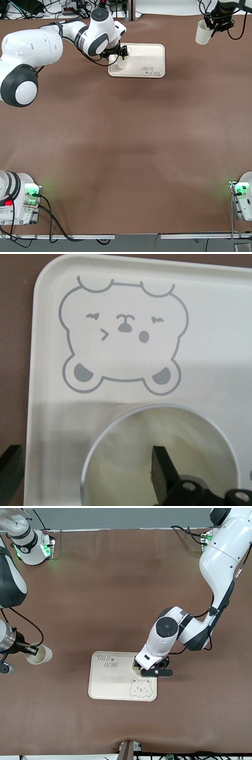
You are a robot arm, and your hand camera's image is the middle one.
(1) Which way is the cup located at column 181, row 432 from the hand, and how far along each of the hand's axes?
Solution: 7.0 cm right, 0.8 cm up, 3.4 cm forward.
